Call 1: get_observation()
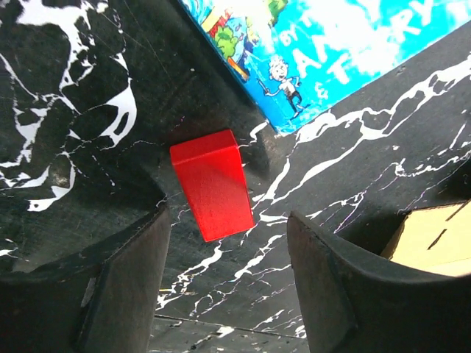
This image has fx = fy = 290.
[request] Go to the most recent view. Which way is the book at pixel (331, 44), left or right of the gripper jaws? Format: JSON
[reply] {"value": "right"}
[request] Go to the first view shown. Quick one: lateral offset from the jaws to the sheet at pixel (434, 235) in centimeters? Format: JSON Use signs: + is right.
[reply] {"right_cm": 17.7}
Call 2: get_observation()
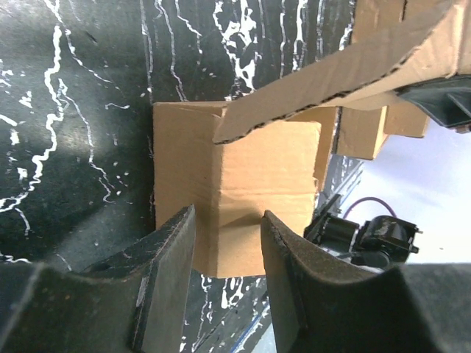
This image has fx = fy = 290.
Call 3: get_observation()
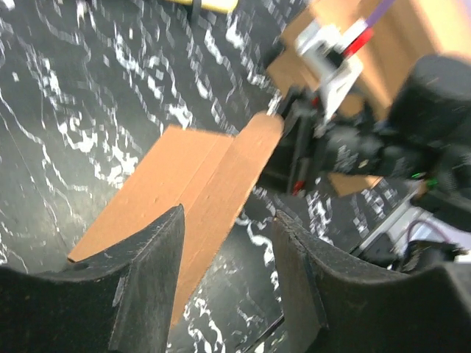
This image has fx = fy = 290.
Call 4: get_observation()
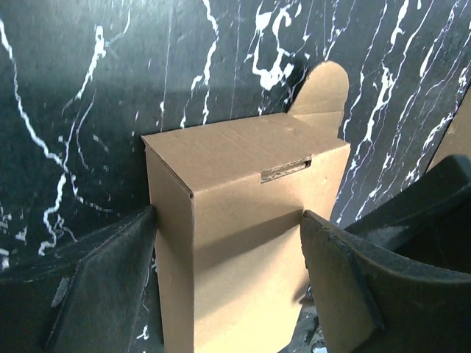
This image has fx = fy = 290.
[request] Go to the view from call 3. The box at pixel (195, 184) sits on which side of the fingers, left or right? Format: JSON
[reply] {"value": "left"}
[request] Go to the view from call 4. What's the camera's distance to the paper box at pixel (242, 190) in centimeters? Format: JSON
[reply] {"value_cm": 11.4}
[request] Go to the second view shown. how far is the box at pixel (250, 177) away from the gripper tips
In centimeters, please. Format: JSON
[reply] {"value_cm": 2.4}
